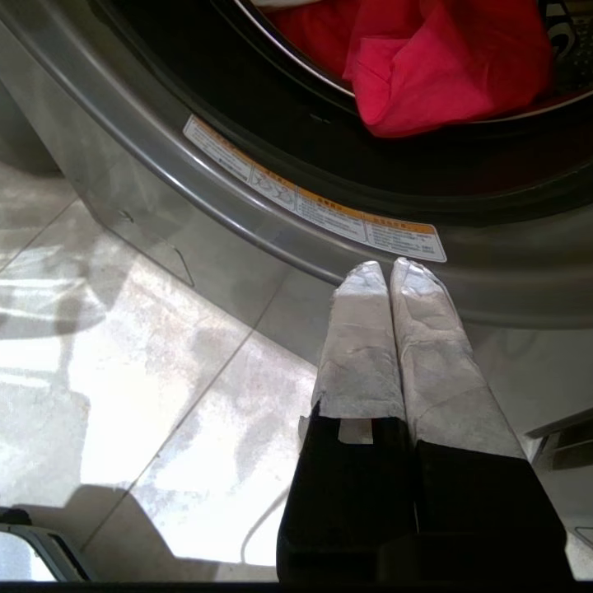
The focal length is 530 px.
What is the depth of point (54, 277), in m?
0.748
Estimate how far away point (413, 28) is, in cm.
37.8
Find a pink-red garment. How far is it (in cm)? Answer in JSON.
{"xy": [442, 60], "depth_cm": 35.3}
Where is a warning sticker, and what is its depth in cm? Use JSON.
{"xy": [402, 237], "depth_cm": 41.4}
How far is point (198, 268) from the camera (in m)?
0.632
